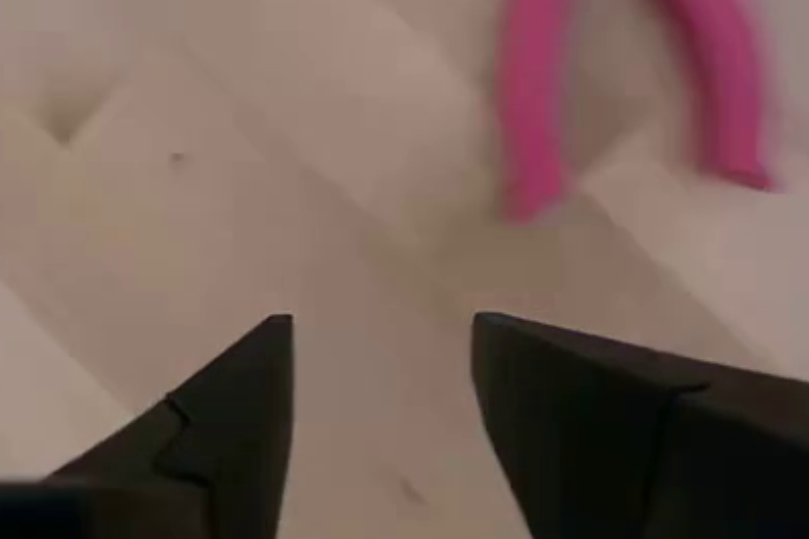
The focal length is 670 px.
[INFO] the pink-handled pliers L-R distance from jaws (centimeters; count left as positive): -9
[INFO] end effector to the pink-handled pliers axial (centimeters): 7
